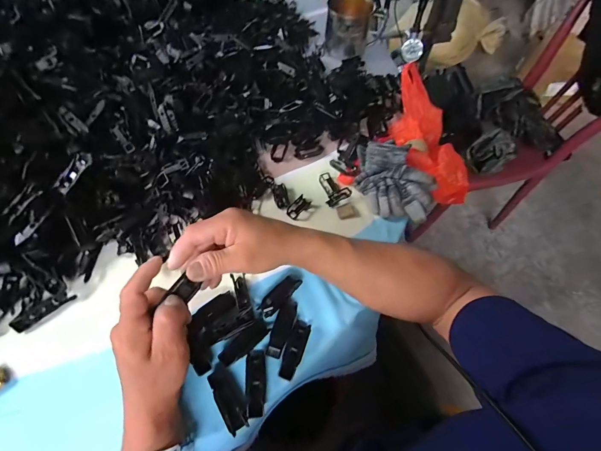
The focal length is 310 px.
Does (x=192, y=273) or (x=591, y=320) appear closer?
(x=192, y=273)

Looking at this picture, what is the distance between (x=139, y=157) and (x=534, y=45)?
2195 millimetres

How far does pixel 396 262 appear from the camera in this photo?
37.5 centimetres

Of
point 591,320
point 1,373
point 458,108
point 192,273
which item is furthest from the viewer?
point 591,320

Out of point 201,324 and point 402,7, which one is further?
point 402,7

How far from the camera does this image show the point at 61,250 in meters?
0.416

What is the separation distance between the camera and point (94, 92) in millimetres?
463

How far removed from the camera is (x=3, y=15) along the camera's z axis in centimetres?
47.5

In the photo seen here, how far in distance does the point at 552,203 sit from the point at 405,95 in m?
1.325

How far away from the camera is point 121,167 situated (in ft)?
1.434

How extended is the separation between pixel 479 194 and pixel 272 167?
4.109 feet

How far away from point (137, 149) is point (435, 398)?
68.3 centimetres

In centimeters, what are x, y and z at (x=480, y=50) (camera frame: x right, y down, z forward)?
(113.9, -110.4, 197.7)

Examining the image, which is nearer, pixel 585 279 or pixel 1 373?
pixel 1 373

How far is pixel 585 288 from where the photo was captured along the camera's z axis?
1.282 meters

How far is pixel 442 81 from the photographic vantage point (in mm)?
1078

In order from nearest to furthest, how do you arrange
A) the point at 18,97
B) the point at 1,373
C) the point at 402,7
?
the point at 1,373 < the point at 18,97 < the point at 402,7

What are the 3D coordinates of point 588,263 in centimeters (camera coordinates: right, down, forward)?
(122.3, 16.0, 133.0)

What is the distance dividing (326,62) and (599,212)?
1538mm

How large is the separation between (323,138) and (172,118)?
0.809 feet

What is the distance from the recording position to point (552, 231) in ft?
4.737

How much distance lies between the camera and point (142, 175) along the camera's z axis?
0.455 meters

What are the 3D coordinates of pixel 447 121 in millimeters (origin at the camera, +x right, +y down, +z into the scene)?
(546, -389, 1167)
